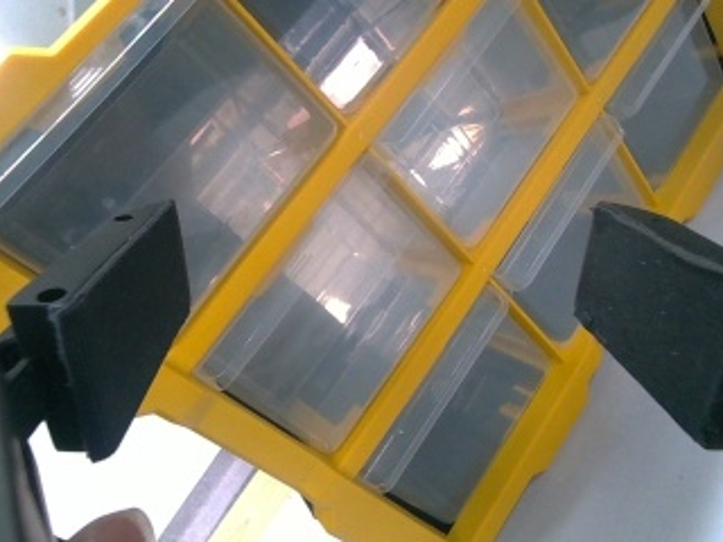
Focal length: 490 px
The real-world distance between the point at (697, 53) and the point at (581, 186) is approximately 6.0 inches.
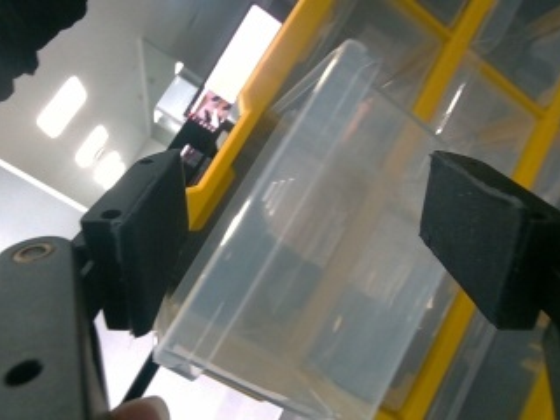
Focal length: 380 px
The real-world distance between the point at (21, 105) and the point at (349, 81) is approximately 83.7 inches.
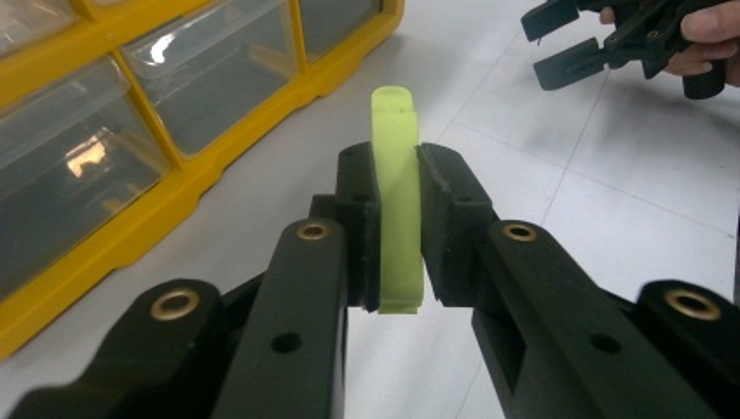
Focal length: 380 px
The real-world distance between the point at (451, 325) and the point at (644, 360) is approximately 6.4 inches.
